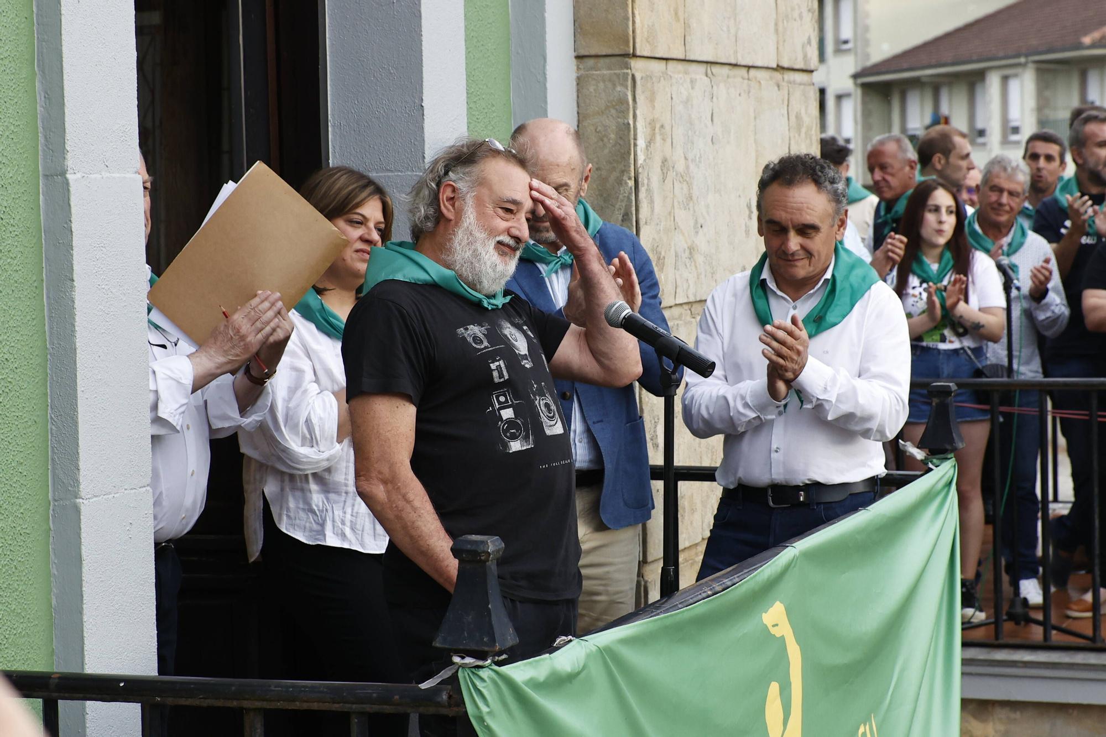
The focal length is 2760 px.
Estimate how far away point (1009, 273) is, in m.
12.805
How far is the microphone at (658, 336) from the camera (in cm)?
608.2
